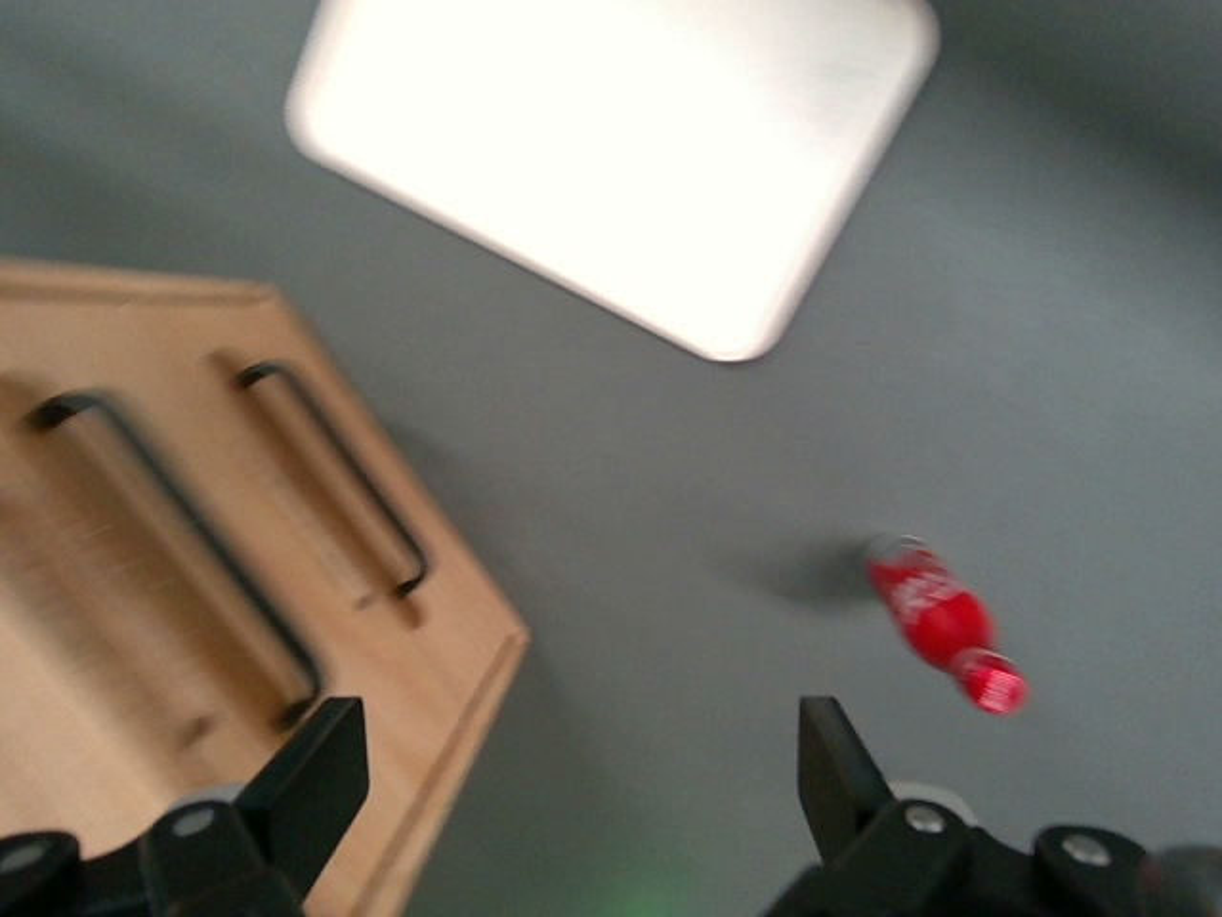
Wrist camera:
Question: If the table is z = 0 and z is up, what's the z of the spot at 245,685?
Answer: 11.2 inches

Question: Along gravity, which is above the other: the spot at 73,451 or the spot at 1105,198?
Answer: the spot at 73,451

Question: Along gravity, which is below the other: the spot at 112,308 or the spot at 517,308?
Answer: the spot at 517,308

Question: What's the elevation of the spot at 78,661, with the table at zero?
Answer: 13.2 inches

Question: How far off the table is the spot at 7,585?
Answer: 13.2 inches

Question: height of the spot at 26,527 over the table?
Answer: 12.5 inches

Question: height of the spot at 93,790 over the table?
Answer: 14.1 inches

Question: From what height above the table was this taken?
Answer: 22.0 inches

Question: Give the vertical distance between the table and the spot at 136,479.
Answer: 10.8 inches

